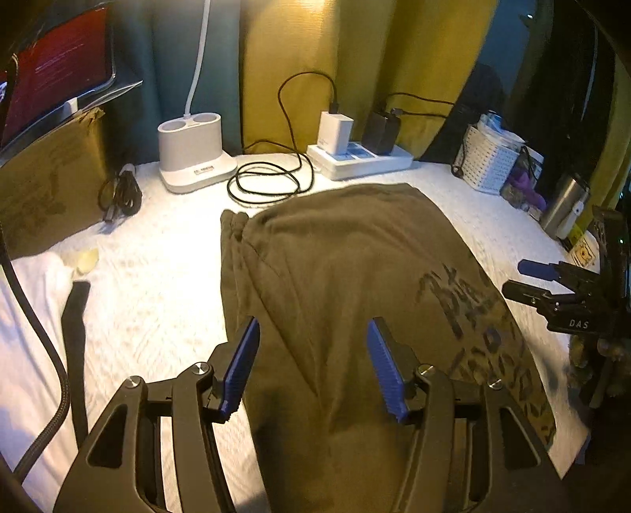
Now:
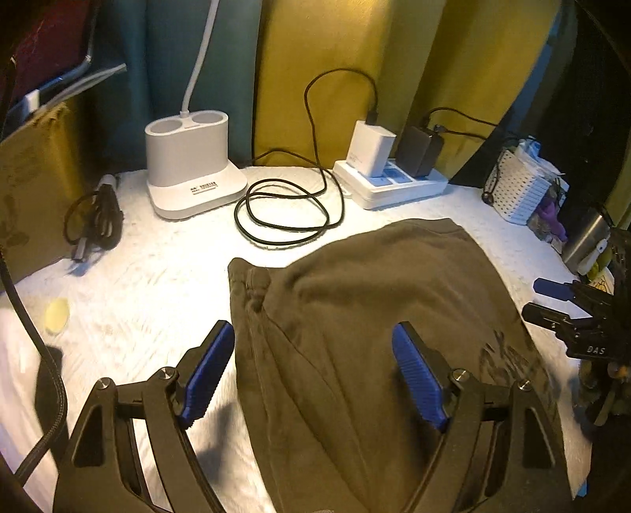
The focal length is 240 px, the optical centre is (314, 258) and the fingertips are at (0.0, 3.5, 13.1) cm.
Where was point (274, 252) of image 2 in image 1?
[255, 209]
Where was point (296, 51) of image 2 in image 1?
[269, 62]
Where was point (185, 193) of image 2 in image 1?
[189, 174]
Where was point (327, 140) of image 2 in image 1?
[301, 131]
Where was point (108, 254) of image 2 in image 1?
[130, 218]
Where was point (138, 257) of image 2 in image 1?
[154, 217]
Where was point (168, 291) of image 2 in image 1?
[177, 236]
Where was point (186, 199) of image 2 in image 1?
[190, 178]
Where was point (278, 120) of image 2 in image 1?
[260, 117]
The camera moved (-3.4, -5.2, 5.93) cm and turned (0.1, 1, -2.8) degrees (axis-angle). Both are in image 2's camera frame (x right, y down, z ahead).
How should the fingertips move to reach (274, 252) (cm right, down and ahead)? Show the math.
In image 1: (255, 209)
Lens distortion: small
Without the rotation = (255, 209) rotated by (-0.1, -1, 2.8) degrees = (253, 206)
Disparity in y = 206 - 252 = -46 px
Pixels from centre = 206 - 258 = -52 px
Depth = (focal length * move down - pixels from centre * move ahead) / disparity = (240 * (-5.2) - (-52) * 5.93) / (-46) = (-1248 - (-308.36)) / (-46) = -939.64 / (-46) = 20.4 cm
Right of the camera = (x - centre x) * depth / focal length = (274 - 314) * 20.4 / 240 = -3.4 cm
Down from the camera = (y - centre y) * depth / focal length = (252 - 258) * 20.4 / 240 = -0.5 cm
From the fingertips = (right, down, depth) - fingertips = (-3.4, -0.5, 20.4) - (0.0, 3.5, 13.1) = (-3.4, -4.0, 7.3) cm
Between the fingers? no
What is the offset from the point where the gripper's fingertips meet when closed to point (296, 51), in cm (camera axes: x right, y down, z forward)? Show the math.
In image 1: (269, 62)
Lens distortion: too large to triangulate
Depth by eye ~ 17.7 cm
Right of the camera ~ -1.9 cm
Down from the camera ~ -21.1 cm
From the fingertips = (right, down, depth) - fingertips = (-1.9, -21.1, 17.7) - (0.0, 3.5, 13.1) = (-1.9, -24.6, 4.6) cm
Between the fingers? no
